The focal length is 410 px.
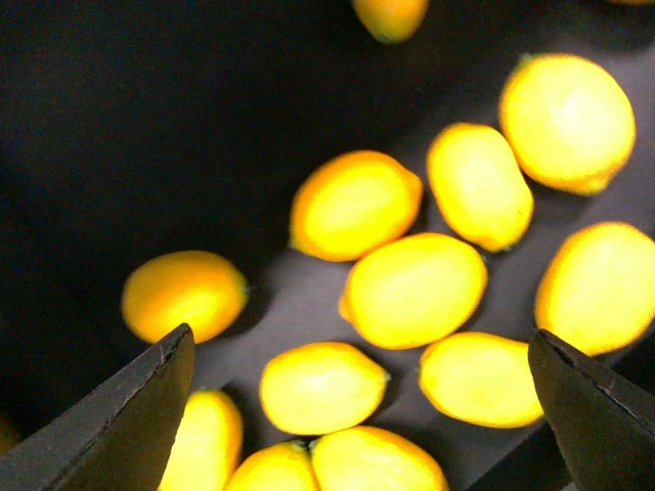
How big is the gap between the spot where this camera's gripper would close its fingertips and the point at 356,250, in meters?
0.143

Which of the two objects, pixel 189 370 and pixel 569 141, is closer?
pixel 189 370

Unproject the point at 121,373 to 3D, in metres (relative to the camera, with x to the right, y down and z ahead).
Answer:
(-0.040, 0.024, 0.079)

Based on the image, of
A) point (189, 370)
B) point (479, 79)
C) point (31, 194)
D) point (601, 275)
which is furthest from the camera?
point (31, 194)

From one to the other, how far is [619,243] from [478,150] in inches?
3.33

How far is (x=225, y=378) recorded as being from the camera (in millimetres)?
278

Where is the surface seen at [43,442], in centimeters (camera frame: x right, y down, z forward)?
(-4.4, 3.0, 6.2)

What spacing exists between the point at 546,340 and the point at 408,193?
6.09 inches

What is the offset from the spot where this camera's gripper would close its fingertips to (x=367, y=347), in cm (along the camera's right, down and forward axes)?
(1.8, 3.9, 15.9)

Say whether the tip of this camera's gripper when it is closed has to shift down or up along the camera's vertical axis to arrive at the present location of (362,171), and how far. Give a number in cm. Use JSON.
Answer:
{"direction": "up", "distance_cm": 6.8}

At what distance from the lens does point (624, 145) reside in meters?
0.201

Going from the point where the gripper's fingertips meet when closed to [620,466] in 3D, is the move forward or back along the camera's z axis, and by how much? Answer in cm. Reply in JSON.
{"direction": "back", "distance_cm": 2.7}

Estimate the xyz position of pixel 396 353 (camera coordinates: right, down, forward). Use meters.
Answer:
(0.043, 0.064, 0.255)

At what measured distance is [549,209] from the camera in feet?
0.806

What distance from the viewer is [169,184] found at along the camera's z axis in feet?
1.037

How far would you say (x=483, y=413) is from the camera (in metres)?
0.213

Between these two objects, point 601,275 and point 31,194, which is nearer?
point 601,275

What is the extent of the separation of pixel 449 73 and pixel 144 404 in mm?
273

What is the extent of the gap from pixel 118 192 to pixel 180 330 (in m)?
0.280

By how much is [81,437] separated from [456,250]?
198 mm

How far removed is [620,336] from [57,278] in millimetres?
391

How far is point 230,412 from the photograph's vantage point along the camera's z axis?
0.264 m

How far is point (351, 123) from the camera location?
11.22 inches

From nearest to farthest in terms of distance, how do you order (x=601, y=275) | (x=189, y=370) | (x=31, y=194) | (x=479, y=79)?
1. (x=189, y=370)
2. (x=601, y=275)
3. (x=479, y=79)
4. (x=31, y=194)

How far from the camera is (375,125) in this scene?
0.280 meters

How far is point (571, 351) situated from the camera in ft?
0.289
